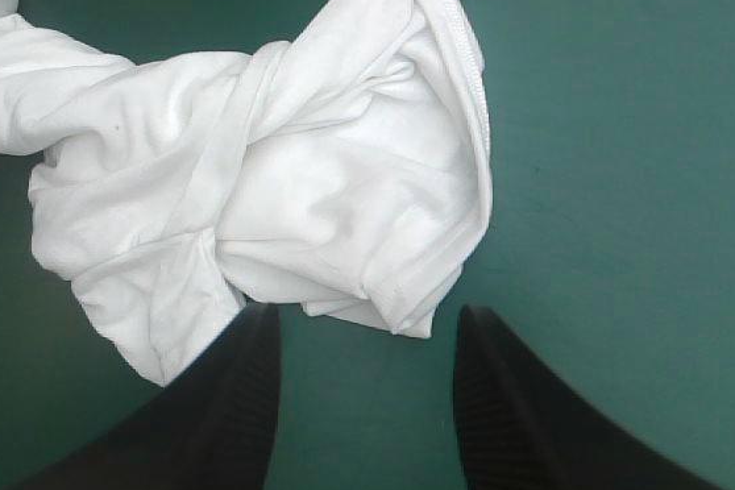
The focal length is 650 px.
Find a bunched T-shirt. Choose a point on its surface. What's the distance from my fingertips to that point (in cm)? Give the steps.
Where the fingertips would meet: at (366, 351), depth ~ 12.2 cm
Bunched T-shirt: at (283, 171), depth ~ 34.2 cm
Forward = object depth - fingertip depth = 34.2 - 12.2 = 22.0 cm
Right of the fingertips ~ -4.1 cm
Down from the fingertips ~ -3.7 cm
Distance = sqrt(forward**2 + right**2 + down**2) = sqrt(22.0**2 + (-4.1)**2 + (-3.7)**2) = 22.7 cm
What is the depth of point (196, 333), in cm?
33.1
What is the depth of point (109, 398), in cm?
33.8
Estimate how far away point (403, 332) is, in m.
0.323
